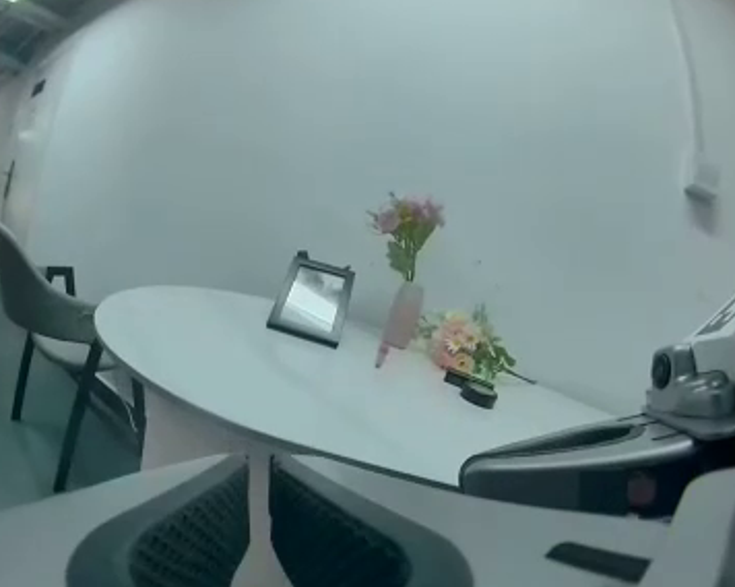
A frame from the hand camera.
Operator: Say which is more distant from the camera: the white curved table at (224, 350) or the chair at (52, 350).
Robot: The chair.
